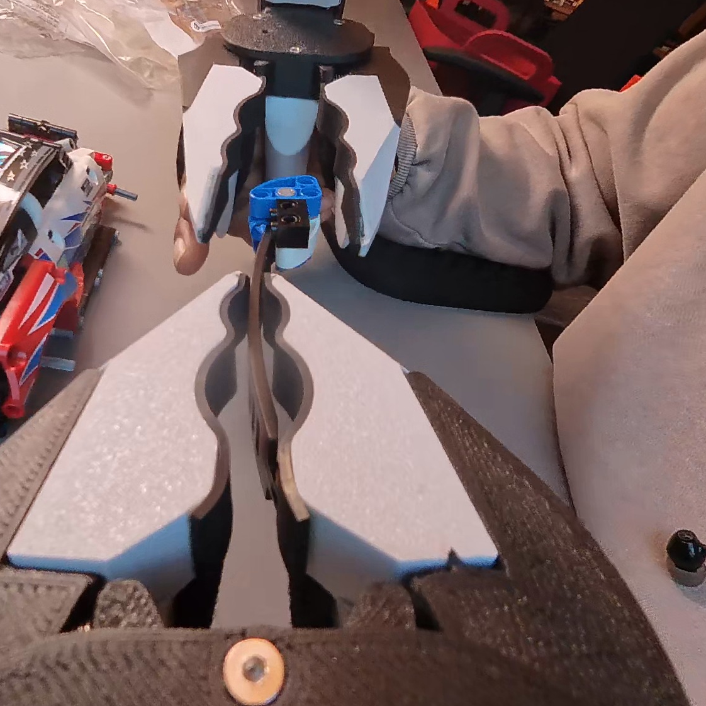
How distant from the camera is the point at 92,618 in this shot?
0.184 ft

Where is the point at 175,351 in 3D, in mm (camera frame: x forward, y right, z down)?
(96, -36, -1)

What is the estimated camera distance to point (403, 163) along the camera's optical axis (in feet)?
1.06

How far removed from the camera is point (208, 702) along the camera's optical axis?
48 mm

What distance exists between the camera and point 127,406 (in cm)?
8.2

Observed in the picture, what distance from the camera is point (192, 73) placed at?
0.20m

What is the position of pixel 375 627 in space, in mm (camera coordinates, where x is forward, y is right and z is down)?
(61, 2, 30)

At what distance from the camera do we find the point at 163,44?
48.7cm

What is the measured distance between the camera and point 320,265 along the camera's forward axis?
0.35m

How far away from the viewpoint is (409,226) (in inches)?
13.95

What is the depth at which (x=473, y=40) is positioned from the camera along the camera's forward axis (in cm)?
100.5

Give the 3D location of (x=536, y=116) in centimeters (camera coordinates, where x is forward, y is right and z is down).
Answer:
(39.3, 12.7, -17.6)
